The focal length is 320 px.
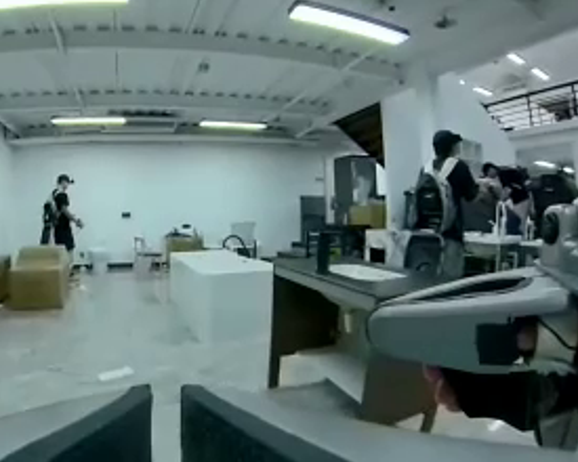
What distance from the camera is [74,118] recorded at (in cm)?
399.0

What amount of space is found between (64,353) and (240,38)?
11.814ft

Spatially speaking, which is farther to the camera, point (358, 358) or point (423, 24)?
point (423, 24)

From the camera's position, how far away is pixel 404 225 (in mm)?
4914

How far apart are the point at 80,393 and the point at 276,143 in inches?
193.91

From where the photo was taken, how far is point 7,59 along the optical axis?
7.884 feet

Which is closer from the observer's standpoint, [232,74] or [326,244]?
[326,244]

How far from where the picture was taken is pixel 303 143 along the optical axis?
5.78 meters

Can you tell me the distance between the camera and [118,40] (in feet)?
8.53

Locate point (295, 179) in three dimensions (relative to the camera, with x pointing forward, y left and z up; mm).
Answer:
(5755, -127, 902)

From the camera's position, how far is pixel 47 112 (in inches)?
150.52

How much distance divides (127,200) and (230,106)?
2304 millimetres

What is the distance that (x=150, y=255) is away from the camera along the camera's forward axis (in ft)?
16.08

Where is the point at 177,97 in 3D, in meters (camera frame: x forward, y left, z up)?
(4.542, 1.616, 2.123)

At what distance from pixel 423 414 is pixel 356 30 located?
9.540ft

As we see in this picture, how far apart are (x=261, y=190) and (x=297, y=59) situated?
7.886 feet

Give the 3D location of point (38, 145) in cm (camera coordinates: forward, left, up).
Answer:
(400.8, 397.7, 149.7)

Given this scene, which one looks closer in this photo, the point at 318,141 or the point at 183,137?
the point at 183,137

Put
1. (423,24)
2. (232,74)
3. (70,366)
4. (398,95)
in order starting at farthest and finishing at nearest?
(398,95) > (232,74) > (423,24) > (70,366)

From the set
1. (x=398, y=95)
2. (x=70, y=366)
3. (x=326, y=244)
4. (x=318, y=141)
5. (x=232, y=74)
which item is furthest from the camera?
(x=318, y=141)

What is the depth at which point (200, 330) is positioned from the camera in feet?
8.31

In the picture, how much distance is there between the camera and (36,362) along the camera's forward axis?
1633 mm

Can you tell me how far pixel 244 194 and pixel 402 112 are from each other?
9.030 ft
